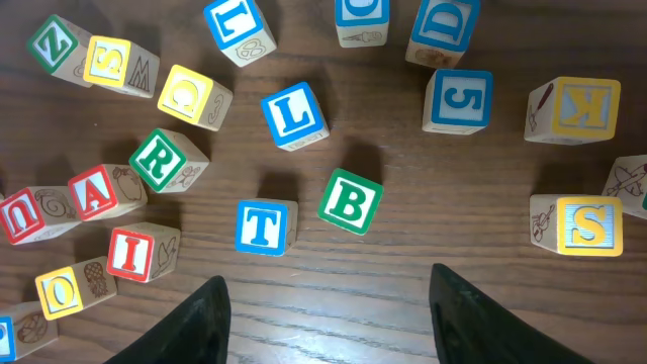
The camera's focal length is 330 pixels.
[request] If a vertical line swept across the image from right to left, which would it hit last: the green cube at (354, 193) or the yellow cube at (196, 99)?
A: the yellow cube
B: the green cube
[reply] A
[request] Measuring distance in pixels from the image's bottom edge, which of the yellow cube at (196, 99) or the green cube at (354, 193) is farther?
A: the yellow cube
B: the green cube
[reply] A
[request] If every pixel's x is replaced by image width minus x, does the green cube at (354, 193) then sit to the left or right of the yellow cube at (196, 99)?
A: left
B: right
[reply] A
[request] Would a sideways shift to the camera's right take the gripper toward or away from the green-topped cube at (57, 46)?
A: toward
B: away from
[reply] B
